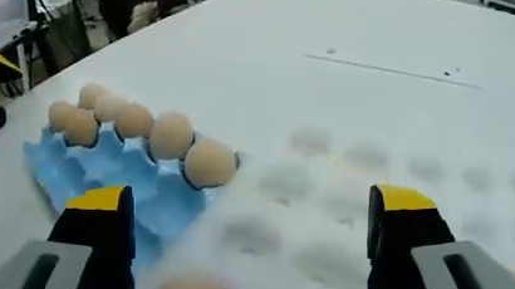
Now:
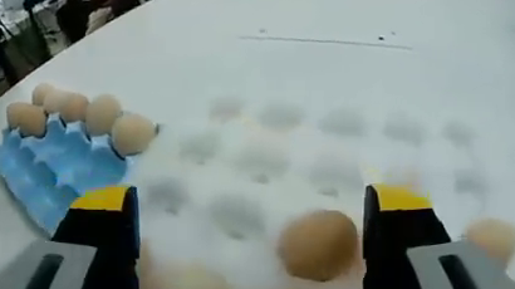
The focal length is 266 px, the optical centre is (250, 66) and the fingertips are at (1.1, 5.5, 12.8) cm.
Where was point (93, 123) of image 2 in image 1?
[159, 143]
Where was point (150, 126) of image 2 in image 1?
[227, 153]
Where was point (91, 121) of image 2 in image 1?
[156, 140]
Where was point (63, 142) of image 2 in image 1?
[119, 157]
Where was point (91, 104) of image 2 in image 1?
[156, 122]
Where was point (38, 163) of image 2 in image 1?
[89, 182]
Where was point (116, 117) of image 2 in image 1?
[190, 141]
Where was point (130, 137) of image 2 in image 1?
[205, 165]
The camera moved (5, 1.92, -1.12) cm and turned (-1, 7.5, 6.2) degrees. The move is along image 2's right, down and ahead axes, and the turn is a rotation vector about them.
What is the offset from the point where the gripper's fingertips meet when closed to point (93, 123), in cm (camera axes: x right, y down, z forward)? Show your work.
Match in image 1: (159, 143)
Lens distortion: too large to triangulate
Depth by eye ≈ 21.9 cm
Right of the camera ≈ -15.1 cm
Down from the camera ≈ 5.5 cm
Offset = (right, down, depth) - fingertips = (-15.1, 5.5, 21.9) - (1.1, 5.5, 12.8) = (-16.2, 0.0, 9.1) cm
If I closed now, would that point be between the fingertips? no
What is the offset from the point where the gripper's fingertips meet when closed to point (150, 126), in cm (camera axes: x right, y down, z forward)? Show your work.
Match in image 1: (227, 153)
Lens distortion: too large to triangulate
Depth by eye ≈ 21.2 cm
Right of the camera ≈ -8.6 cm
Down from the camera ≈ 5.1 cm
Offset = (right, down, depth) - fingertips = (-8.6, 5.1, 21.2) - (1.1, 5.5, 12.8) = (-9.7, -0.4, 8.4) cm
If I closed now, would that point be between the fingertips? no
